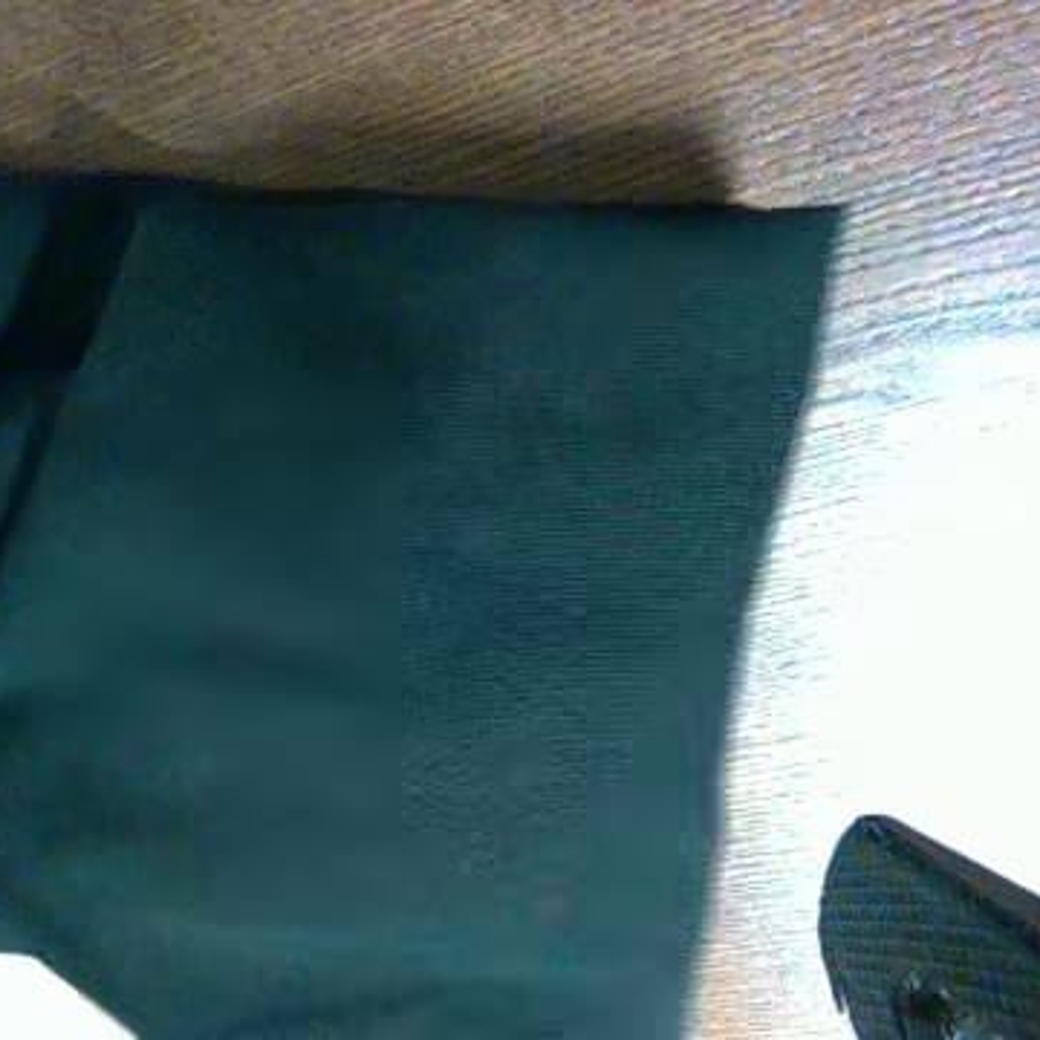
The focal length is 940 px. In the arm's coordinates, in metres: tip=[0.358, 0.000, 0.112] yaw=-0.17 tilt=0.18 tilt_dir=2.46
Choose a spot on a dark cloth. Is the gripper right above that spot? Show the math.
Dark cloth: at (160, 521)
Going straight down, the gripper lands at: (477, 508)
Offset right in the image ~ -0.068 m
Offset up in the image ~ -0.006 m
Image right, in the arm's axes = (cos(yaw), sin(yaw)) = (cos(-0.17), sin(-0.17)) = (0.986, -0.169)
Image up, in the arm's axes = (-sin(yaw), cos(yaw)) = (0.169, 0.986)
Move = offset right * image right + offset up * image up = -0.068 * (0.986, -0.169) + (-0.006) * (0.169, 0.986) = (-0.068, 0.006) m
New position = tip + move = (0.358, 0.000) + (-0.068, 0.006) = (0.290, 0.006) m
Length of the move = sqrt((-0.068)**2 + 0.006**2) = 0.068 m
Lined up (within 0.02 m)? 0.068 >= 0.02, so no
